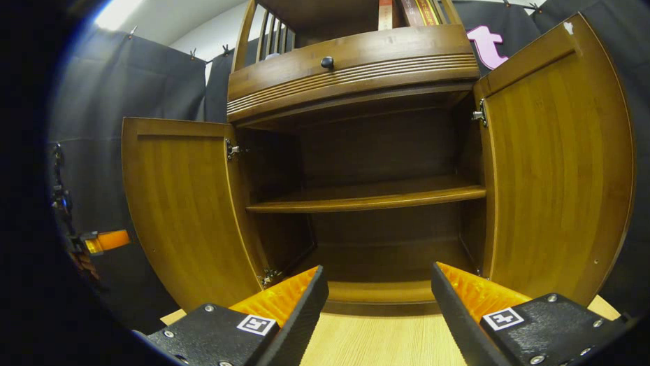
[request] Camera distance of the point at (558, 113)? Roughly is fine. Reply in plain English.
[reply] From the viewpoint of this photo, the point at (558, 113) is 12 centimeters away.
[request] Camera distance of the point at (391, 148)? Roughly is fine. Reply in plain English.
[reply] From the viewpoint of this photo, the point at (391, 148) is 79 centimeters away.
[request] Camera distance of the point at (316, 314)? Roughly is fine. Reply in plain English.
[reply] From the viewpoint of this photo, the point at (316, 314) is 12 centimeters away.
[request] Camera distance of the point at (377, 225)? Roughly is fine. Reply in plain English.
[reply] From the viewpoint of this photo, the point at (377, 225) is 87 centimeters away.
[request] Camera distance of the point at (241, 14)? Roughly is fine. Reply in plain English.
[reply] From the viewpoint of this photo, the point at (241, 14) is 106 centimeters away.
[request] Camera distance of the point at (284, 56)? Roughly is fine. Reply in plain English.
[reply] From the viewpoint of this photo, the point at (284, 56) is 45 centimeters away.
